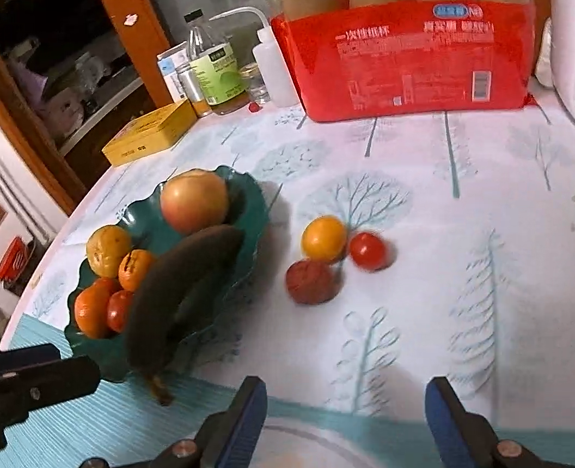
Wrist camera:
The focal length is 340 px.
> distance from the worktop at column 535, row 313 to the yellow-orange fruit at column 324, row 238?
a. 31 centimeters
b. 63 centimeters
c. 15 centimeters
c.
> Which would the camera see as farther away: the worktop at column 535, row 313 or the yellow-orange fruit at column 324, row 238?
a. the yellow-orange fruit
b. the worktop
a.
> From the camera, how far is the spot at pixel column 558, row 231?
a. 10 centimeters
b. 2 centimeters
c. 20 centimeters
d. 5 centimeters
c.
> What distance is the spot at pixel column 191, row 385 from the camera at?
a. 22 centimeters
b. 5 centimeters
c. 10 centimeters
a.
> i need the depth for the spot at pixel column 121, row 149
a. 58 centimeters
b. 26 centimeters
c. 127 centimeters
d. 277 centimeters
a.
